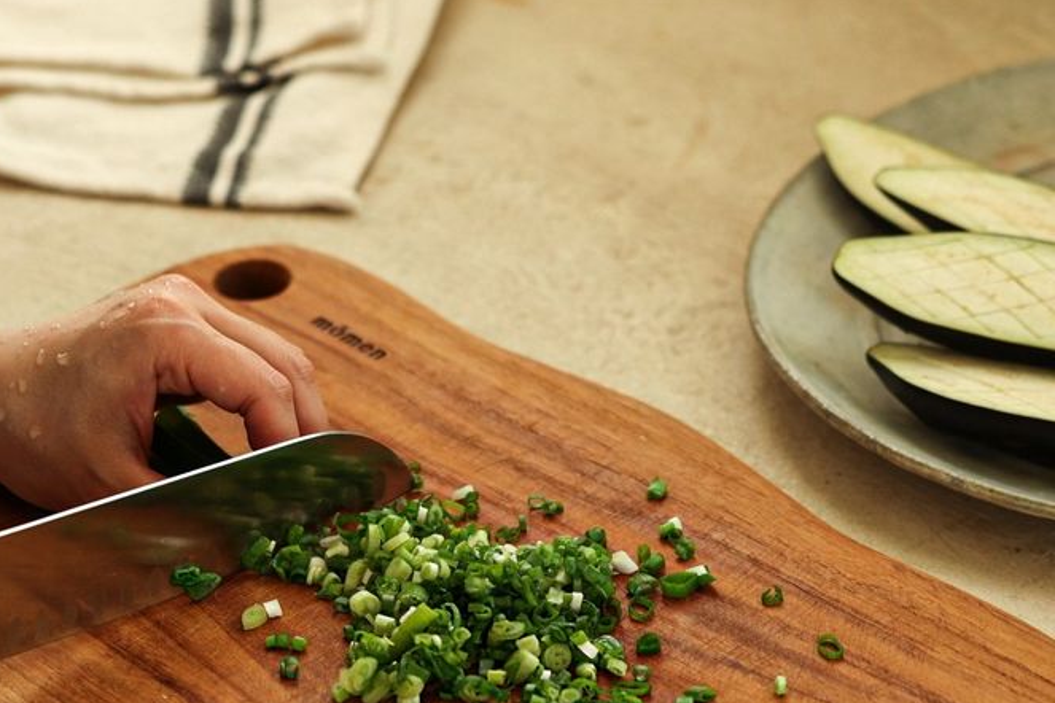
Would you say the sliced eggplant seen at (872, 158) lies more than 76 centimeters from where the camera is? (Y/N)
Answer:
Y
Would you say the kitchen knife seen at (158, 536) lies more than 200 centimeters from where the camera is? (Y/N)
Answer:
N
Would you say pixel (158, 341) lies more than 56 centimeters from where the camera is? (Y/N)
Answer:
Y
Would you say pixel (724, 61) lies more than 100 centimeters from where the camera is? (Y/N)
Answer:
Y
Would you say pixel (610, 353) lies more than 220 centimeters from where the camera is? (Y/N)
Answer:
N
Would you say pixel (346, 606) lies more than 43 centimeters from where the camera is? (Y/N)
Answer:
Y
